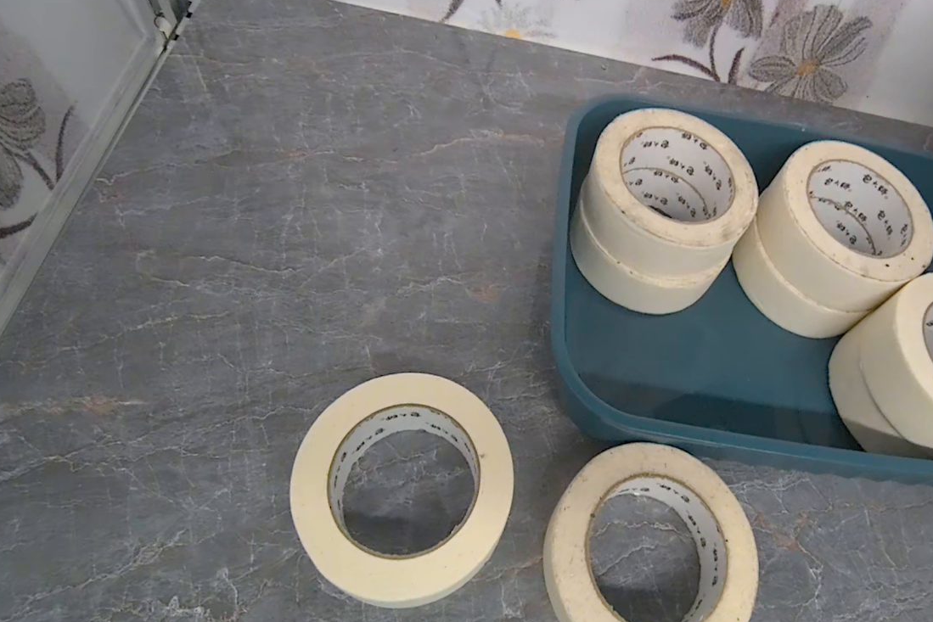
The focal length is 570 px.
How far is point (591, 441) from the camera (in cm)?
36.9
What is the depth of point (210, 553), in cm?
30.6
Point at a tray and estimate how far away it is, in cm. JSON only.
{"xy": [699, 380], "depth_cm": 39.9}
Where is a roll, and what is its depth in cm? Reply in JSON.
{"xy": [411, 401], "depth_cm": 32.4}
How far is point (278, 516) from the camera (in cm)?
32.0
